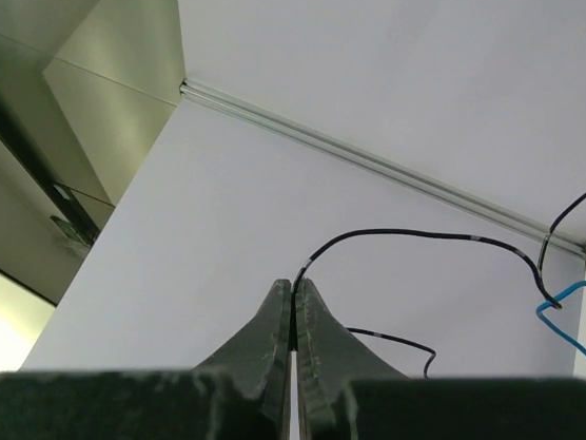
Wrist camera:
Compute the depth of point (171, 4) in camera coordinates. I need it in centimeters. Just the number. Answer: 109.2
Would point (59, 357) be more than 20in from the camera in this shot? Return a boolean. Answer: True
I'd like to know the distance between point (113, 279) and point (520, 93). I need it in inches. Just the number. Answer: 31.4
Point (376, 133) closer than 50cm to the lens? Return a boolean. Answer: False
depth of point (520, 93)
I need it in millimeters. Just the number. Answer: 728
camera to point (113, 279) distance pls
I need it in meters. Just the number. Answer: 0.882
